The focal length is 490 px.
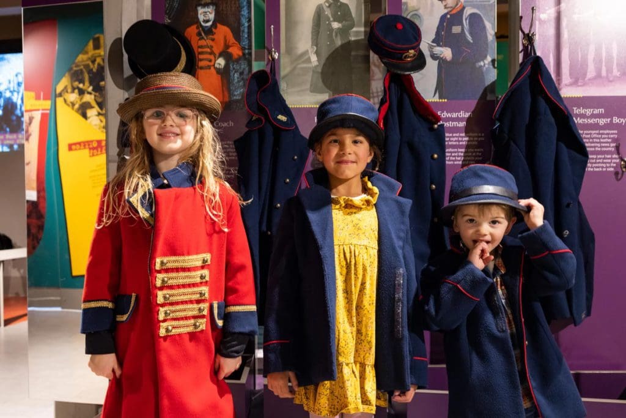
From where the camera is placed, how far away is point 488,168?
1938mm

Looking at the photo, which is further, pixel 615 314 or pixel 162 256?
pixel 615 314

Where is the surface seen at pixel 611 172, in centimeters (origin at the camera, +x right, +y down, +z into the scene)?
(160, -20, 262)

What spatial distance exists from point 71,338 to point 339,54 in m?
2.24

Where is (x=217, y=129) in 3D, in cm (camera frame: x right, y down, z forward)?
(-54, -45, 278)

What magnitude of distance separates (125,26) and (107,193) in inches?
55.0

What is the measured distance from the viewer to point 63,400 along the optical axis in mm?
2836

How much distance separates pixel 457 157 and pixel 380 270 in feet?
3.57

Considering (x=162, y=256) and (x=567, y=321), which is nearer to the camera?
(x=162, y=256)

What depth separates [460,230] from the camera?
1929mm

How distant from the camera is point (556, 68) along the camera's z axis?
2.61 meters

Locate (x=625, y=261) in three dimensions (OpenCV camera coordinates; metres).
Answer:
(1.68, 0.28, 2.62)

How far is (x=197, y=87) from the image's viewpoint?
2.01 metres

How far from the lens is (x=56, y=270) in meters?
2.89

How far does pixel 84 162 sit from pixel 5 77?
2630 millimetres

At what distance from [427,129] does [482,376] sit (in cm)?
122

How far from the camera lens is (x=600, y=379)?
8.74ft

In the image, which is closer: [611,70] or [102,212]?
[102,212]

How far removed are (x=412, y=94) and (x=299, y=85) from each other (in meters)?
0.64

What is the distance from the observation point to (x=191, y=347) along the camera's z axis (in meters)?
1.74

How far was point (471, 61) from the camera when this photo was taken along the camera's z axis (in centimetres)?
263
